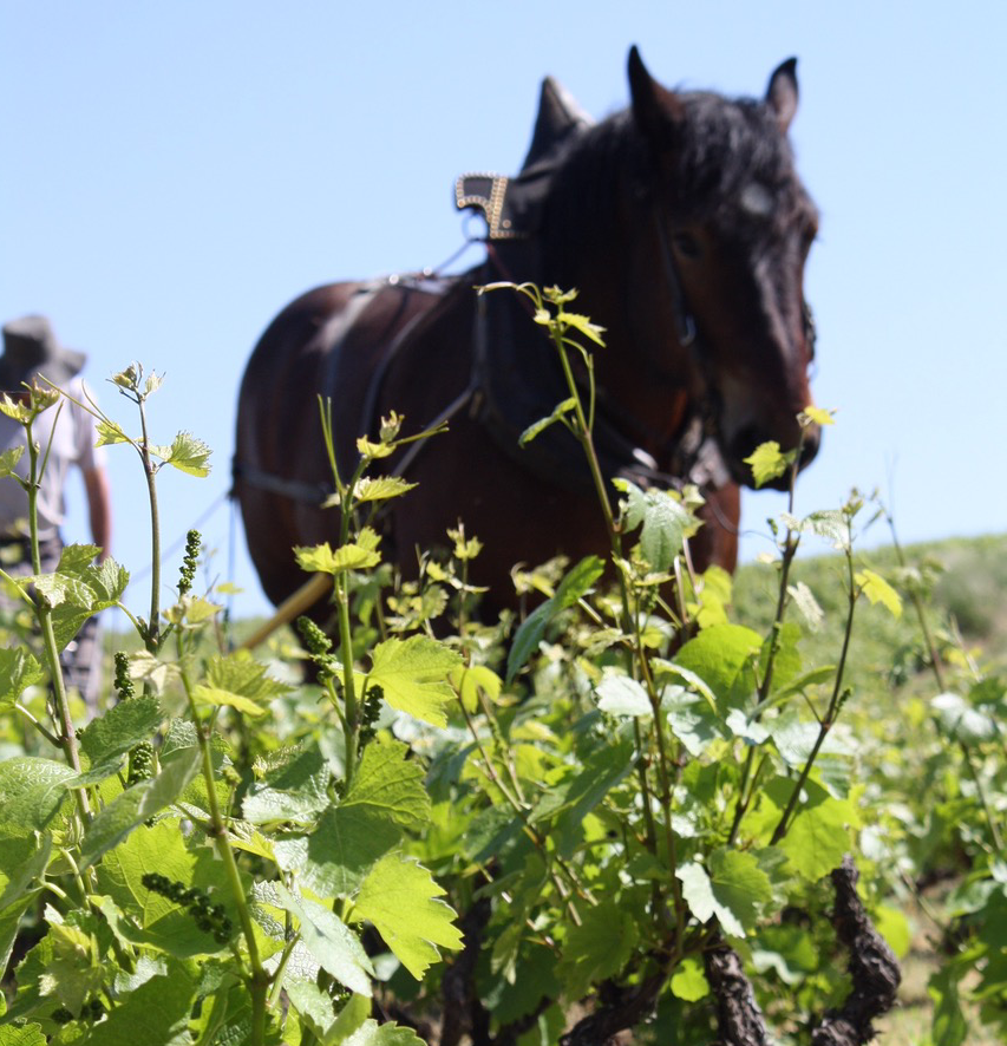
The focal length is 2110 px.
What's the depth to the vine stem at pixel (x=50, y=632)? (in m)
1.79
Tell me by how much the dark brown horse at pixel (x=485, y=370) is farther from the camera than the vine leaf at pixel (x=366, y=821). (in m)
1.72
I need to know: is point (x=744, y=364) over 1.4 metres from the camera? Return a boolean.
True
Point (x=471, y=448) closer than point (x=78, y=455)? Return a boolean.
True
Report the depth value at point (x=510, y=234). (in m)
3.66
